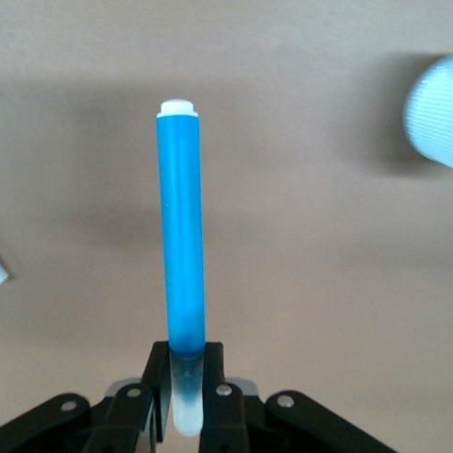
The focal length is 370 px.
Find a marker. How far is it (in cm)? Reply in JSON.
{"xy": [176, 118], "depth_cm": 12.2}
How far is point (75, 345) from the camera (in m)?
0.397
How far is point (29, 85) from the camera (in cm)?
28.9
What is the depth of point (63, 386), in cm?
42.4
